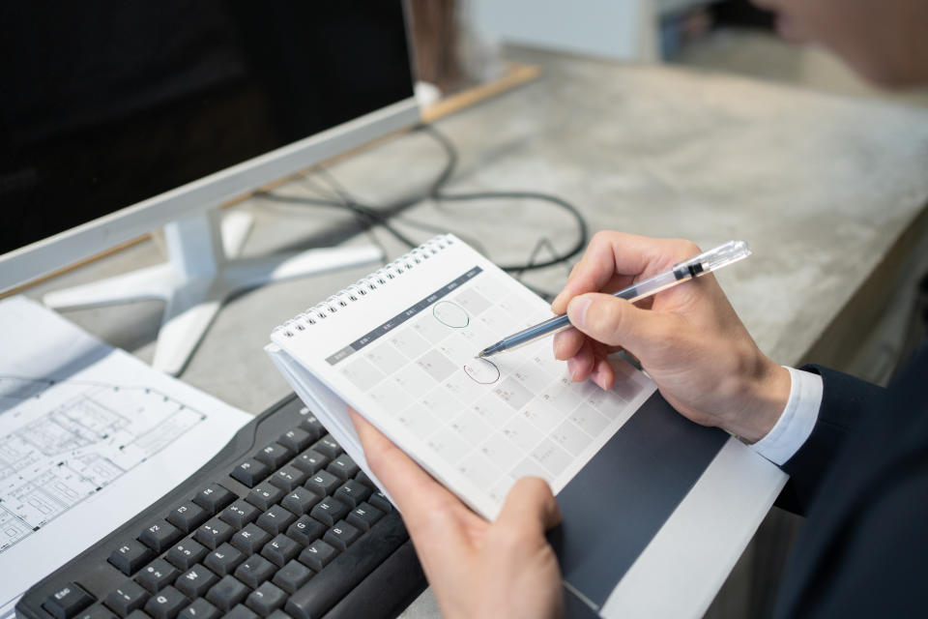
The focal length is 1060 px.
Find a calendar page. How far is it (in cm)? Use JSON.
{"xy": [457, 386], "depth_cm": 50.6}
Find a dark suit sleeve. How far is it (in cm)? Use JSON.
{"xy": [828, 433], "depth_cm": 53.6}
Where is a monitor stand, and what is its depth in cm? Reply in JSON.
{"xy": [202, 278], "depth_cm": 70.0}
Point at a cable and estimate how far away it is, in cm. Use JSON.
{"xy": [435, 194], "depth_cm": 82.5}
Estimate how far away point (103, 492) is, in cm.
53.2
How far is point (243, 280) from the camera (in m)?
0.702
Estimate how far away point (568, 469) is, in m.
0.487
